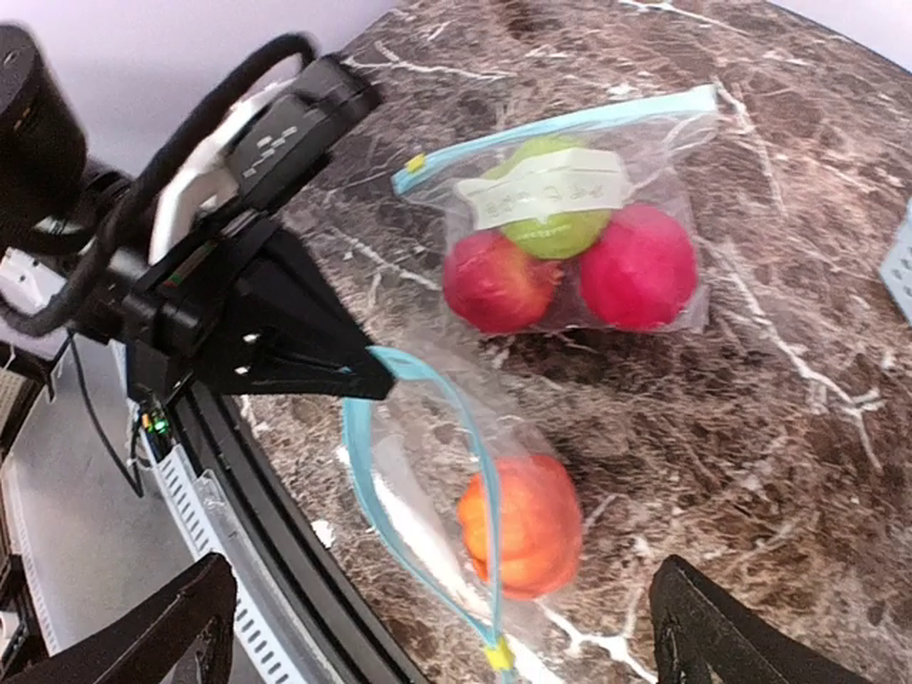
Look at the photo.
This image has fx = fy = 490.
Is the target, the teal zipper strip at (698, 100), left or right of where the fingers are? I'm going with right.
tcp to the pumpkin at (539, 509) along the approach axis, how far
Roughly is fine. 11 centimetres along the approach axis.
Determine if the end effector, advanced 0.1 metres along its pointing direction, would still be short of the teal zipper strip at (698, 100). yes
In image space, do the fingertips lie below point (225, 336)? Yes.
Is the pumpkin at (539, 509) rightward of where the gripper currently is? yes
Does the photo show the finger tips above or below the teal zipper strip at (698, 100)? In the photo, the finger tips are below the teal zipper strip at (698, 100).
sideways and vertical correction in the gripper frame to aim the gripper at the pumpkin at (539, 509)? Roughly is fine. It's 5 centimetres to the right and 8 centimetres down.
